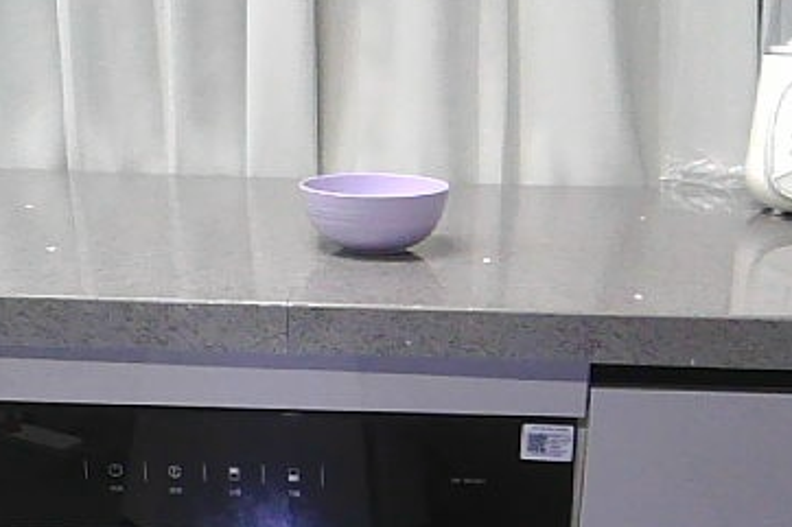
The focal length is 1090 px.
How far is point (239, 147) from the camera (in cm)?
139.5
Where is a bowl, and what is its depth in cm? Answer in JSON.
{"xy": [366, 213], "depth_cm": 90.3}
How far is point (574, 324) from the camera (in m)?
0.784
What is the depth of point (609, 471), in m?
0.838
